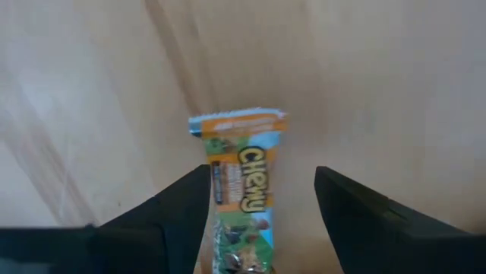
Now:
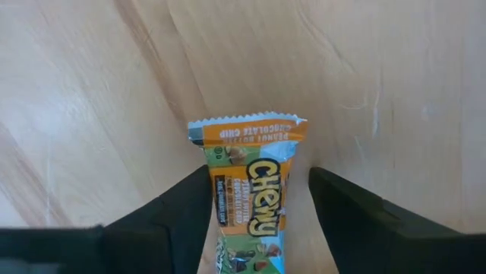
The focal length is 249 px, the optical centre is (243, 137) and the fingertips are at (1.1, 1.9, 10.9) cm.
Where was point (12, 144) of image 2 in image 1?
[38, 124]
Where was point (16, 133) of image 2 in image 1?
[41, 113]
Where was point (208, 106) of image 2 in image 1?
[218, 97]
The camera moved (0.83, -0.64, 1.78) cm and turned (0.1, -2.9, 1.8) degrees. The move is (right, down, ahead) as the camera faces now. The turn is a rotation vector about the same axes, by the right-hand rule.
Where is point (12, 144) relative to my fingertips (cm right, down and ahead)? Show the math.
Match in image 1: (38, 124)
Lens distortion: small
Without the rotation = (38, 124) rotated by (-0.1, 2.9, -1.8) degrees = (58, 131)
Shift in x = 58 - 12 = 46 px
Pixels from centre = 58 - 243 = -185 px
Depth = (focal length * move right - pixels from centre * move ahead) / shift = (249 * 0.83 - (-185) * 1.78) / 46 = (206.67 - (-329.3)) / 46 = 535.97 / 46 = 11.7 cm
Right of the camera = (x - centre x) * depth / focal length = (12 - 243) * 11.7 / 249 = -10.9 cm
Down from the camera = (y - centre y) * depth / focal length = (144 - 137) * 11.7 / 249 = 0.3 cm
From the fingertips = (right, down, depth) - fingertips = (-10.9, 0.3, 11.7) - (1.1, 1.9, 10.9) = (-12.0, -1.6, 0.8) cm
Between the fingers? no
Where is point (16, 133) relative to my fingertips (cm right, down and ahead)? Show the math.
Match in image 1: (41, 113)
Lens distortion: small
Without the rotation = (41, 113) rotated by (-0.1, 2.9, -1.8) degrees = (61, 120)
Shift in x = 61 - 16 = 45 px
Pixels from centre = 61 - 243 = -182 px
Depth = (focal length * move right - pixels from centre * move ahead) / shift = (249 * 0.83 - (-182) * 1.78) / 45 = (206.67 - (-323.96)) / 45 = 530.63 / 45 = 11.8 cm
Right of the camera = (x - centre x) * depth / focal length = (16 - 243) * 11.8 / 249 = -10.8 cm
Down from the camera = (y - centre y) * depth / focal length = (133 - 137) * 11.8 / 249 = -0.2 cm
From the fingertips = (right, down, depth) - fingertips = (-10.8, -0.2, 11.8) - (1.1, 1.9, 10.9) = (-11.9, -2.1, 0.9) cm
Between the fingers? no
